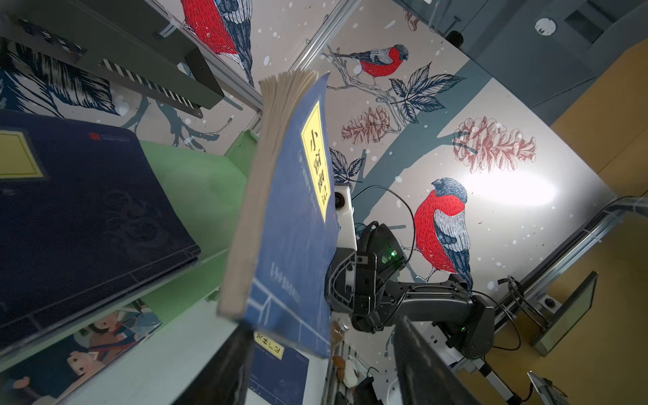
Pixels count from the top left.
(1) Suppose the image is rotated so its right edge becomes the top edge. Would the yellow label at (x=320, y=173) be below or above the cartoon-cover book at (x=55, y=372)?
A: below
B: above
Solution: B
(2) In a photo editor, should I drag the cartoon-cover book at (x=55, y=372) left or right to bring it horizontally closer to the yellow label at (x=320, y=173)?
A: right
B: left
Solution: A
